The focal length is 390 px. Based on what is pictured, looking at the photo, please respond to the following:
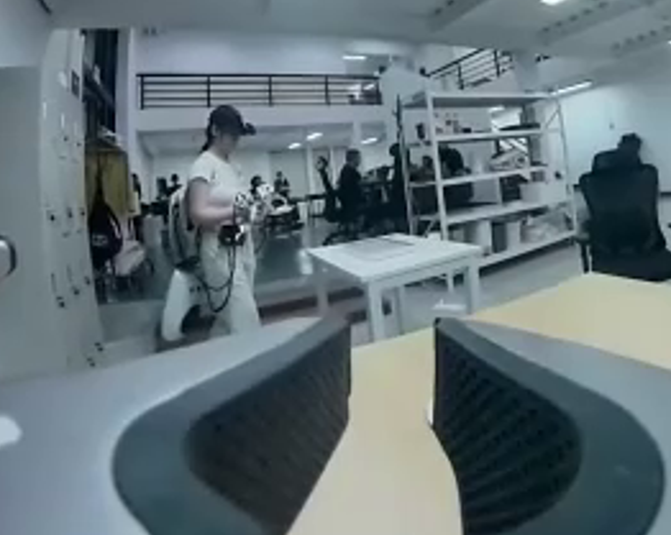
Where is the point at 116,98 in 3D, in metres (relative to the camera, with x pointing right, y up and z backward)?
(-3.770, 2.526, -5.743)

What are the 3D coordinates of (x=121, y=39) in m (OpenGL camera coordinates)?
(-3.796, 3.495, -5.453)

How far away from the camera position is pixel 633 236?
2.003 metres

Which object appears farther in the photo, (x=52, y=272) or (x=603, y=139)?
(x=603, y=139)

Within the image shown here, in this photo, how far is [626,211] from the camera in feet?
6.526

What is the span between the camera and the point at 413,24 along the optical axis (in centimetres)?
337.3

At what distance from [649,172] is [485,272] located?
6.724 feet

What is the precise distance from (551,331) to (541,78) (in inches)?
194.65

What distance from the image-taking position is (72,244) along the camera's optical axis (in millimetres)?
2223

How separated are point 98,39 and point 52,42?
144.21 inches

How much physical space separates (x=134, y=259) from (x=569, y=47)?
5.434 metres

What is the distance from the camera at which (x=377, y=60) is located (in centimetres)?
495.3

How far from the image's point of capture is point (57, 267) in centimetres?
194.3

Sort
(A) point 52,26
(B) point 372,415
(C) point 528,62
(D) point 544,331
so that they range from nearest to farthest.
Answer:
(B) point 372,415 → (D) point 544,331 → (A) point 52,26 → (C) point 528,62

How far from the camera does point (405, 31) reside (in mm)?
3383

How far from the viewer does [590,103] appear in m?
4.198

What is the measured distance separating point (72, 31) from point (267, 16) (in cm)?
201.0

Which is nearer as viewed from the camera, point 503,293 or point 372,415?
point 372,415

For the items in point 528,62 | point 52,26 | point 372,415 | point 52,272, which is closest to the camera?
point 372,415

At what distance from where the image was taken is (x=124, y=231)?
346.5 centimetres

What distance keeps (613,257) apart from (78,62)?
494.9 centimetres

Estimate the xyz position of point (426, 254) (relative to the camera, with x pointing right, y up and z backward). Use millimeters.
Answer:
(399, 46, -1720)
